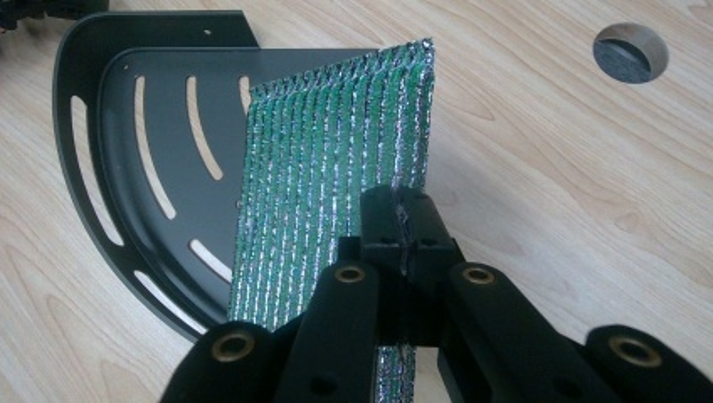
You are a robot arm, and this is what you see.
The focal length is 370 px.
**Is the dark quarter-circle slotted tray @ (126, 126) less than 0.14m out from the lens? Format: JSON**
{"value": false}

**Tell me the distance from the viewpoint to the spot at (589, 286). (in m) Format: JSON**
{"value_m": 0.218}

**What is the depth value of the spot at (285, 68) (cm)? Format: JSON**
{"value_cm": 26.8}

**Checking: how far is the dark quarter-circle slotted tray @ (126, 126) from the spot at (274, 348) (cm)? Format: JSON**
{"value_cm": 26.6}

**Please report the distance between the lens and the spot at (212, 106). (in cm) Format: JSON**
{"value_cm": 26.4}

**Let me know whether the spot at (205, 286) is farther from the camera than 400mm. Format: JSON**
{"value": false}

